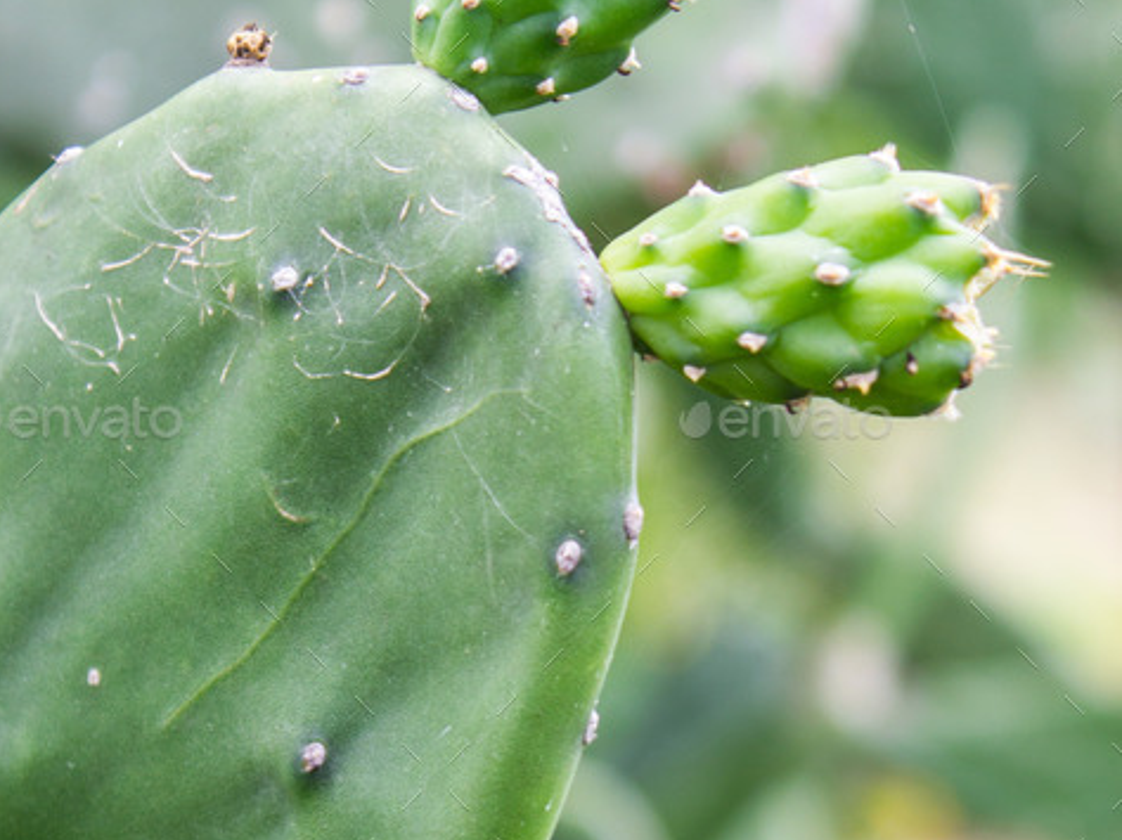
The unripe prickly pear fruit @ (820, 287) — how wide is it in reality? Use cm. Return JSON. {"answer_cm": 2.2}
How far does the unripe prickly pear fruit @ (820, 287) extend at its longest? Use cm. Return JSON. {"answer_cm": 4.0}
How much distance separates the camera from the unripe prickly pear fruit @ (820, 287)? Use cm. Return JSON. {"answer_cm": 29.0}
